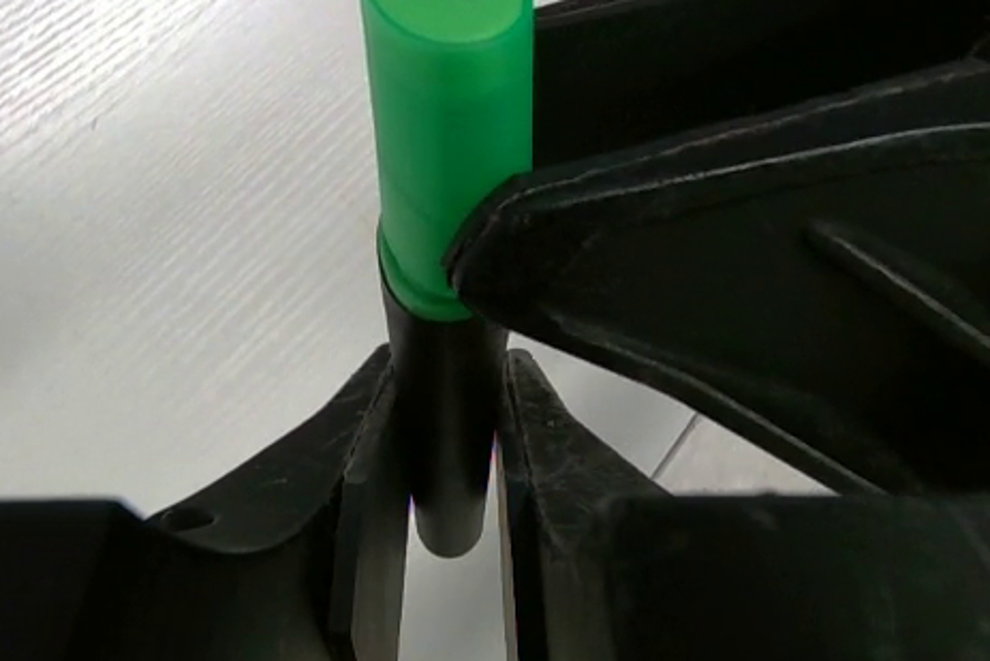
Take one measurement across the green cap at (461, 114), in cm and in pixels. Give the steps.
Actual size: about 1.6 cm
Endpoints: (375, 121), (531, 109)
Size in pixels = sqrt((531 - 375)^2 + (121 - 109)^2) = 156 px
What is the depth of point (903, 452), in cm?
11.0
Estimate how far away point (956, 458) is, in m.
0.11
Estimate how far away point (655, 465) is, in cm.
38.8
